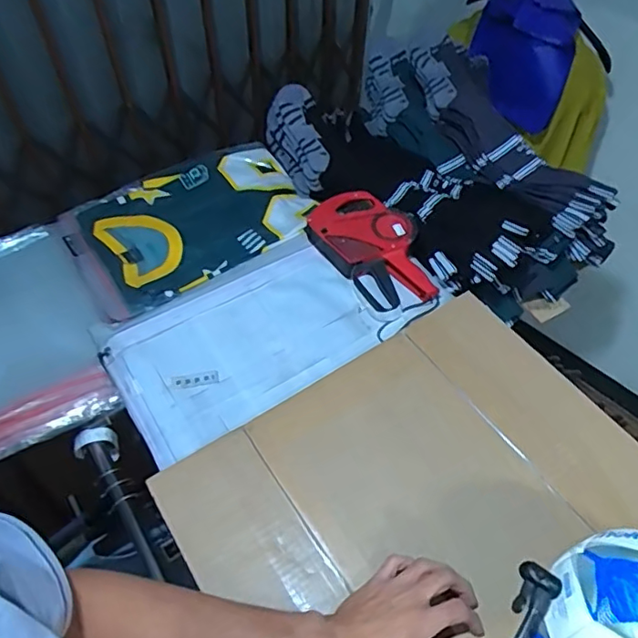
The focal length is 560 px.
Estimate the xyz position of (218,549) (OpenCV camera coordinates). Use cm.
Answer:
(-10.8, 24.7, 60.5)

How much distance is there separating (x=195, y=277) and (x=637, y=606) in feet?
2.249

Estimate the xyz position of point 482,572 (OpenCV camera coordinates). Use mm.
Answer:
(173, 269, 597)

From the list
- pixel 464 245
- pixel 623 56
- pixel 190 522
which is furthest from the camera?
pixel 623 56

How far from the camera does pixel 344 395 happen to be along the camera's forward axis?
0.721 m

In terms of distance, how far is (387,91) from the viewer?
1.109 m

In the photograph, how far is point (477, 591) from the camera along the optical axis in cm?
58.7

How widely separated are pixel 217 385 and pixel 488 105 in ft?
2.468

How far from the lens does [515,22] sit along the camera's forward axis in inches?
48.75

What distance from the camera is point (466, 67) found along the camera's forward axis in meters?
1.112

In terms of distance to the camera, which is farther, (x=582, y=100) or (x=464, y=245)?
(x=582, y=100)

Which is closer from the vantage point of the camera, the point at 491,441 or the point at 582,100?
the point at 491,441

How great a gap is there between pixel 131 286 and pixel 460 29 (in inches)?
45.19

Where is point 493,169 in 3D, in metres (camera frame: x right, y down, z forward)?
(0.326, -0.278, 1.053)

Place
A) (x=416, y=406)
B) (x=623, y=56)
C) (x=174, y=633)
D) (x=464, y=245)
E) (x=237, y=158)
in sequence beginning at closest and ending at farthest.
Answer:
(x=174, y=633), (x=416, y=406), (x=464, y=245), (x=237, y=158), (x=623, y=56)

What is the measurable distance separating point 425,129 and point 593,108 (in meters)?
0.532

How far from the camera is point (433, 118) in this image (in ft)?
3.671

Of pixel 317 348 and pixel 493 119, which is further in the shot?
pixel 493 119

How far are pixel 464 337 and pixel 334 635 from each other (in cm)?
46.8

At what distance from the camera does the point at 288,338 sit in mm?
790

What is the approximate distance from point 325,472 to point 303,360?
0.536 feet

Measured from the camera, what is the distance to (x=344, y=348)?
2.548ft

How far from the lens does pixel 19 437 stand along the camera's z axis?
0.777 metres
